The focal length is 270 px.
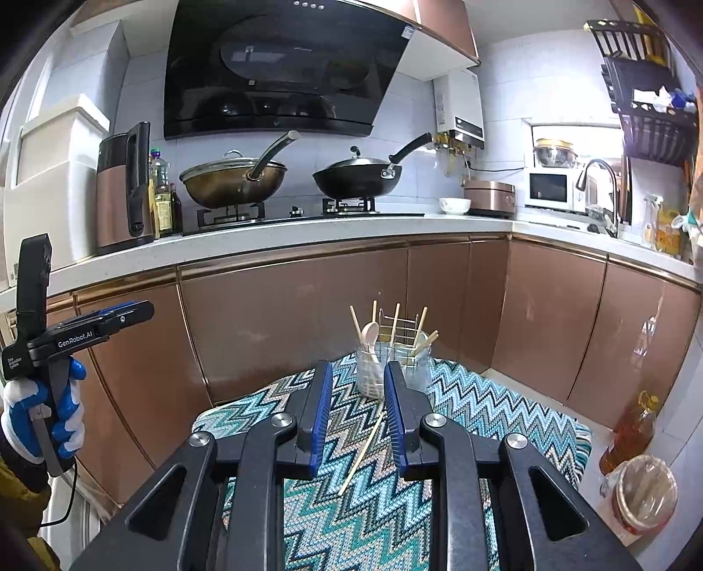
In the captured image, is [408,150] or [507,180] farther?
[507,180]

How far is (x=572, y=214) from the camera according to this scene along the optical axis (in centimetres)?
110.4

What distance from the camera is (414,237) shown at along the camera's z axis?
0.727 meters

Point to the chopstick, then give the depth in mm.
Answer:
[363,453], 393 mm

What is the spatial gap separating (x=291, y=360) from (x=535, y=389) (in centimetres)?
108.7

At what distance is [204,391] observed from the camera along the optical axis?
52.3 centimetres

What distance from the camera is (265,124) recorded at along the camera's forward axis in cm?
85.7

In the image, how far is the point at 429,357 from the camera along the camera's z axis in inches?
19.50

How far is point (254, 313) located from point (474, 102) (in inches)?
68.59

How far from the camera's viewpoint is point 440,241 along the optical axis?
2.582 ft

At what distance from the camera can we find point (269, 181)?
67.7 centimetres

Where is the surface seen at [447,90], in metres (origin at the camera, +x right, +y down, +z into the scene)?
(0.525, -1.220, 1.166)

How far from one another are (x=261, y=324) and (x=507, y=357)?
1114 millimetres

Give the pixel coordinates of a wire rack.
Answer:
(402, 327)

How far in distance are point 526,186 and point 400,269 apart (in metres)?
1.256

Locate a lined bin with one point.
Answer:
(646, 496)

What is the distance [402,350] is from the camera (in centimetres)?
51.0

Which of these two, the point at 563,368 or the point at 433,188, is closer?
the point at 563,368

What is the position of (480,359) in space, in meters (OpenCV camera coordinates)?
(0.568, 0.278, 1.147)

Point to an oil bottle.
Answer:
[631,431]

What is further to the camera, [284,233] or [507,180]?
[507,180]
